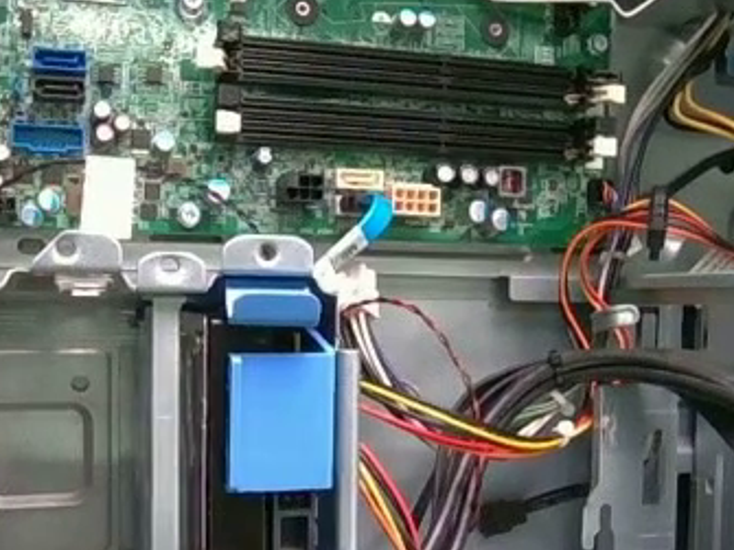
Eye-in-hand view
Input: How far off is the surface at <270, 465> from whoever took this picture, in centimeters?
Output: Approx. 16.1 cm.
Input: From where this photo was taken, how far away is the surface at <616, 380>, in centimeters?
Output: Approx. 29.4 cm.
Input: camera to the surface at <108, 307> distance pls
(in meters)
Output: Approx. 0.301 m.
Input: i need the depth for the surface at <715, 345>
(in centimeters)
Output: Approx. 29.6 cm.
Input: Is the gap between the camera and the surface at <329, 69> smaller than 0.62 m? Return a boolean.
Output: True
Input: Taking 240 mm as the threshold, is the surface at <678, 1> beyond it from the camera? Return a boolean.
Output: True
